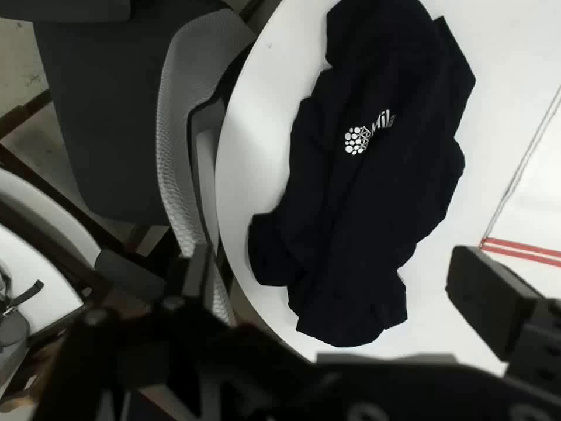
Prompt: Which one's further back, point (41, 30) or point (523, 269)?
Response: point (41, 30)

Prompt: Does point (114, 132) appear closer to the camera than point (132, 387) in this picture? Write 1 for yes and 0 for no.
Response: 0

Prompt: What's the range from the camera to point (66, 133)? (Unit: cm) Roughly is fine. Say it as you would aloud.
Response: ninety-nine centimetres

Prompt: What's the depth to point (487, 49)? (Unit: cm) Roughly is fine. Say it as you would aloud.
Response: fifty-one centimetres

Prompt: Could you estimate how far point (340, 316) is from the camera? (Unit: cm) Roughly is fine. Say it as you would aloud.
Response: sixty-seven centimetres

